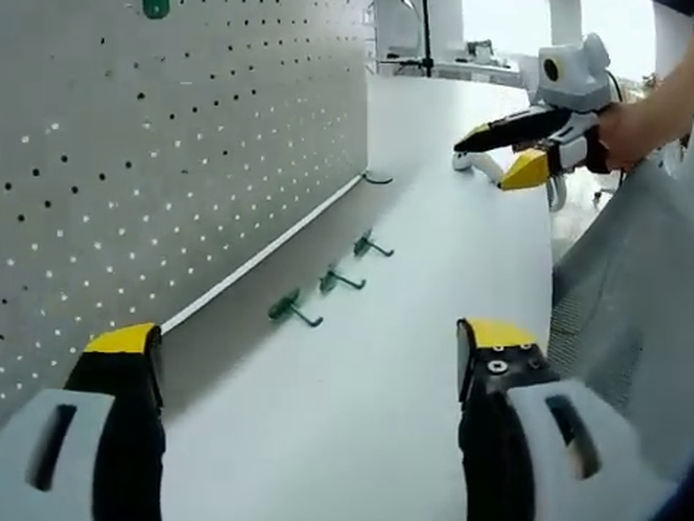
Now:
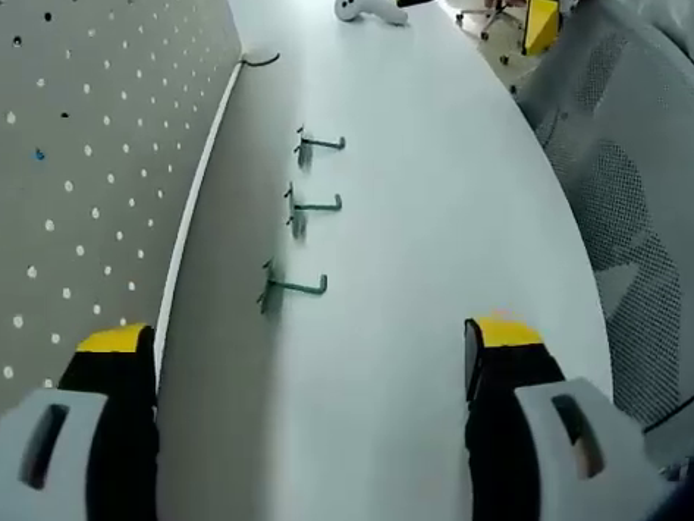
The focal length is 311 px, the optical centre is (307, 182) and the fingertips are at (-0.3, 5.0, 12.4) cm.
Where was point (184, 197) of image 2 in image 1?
[257, 249]
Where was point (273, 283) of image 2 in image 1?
[290, 306]
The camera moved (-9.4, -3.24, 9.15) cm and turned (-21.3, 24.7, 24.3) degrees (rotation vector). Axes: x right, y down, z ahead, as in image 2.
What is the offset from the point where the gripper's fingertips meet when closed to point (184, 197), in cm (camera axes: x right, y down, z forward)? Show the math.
Same point in image 1: (257, 249)
Lens distortion: too large to triangulate
Estimated depth: about 26.0 cm
Right of the camera: about -11.0 cm
Down from the camera: about 1.3 cm
Offset = (right, down, depth) - fingertips = (-11.0, 1.3, 26.0) - (-0.3, 5.0, 12.4) = (-10.7, -3.7, 13.6) cm
If I closed now, would that point be between the fingertips? no
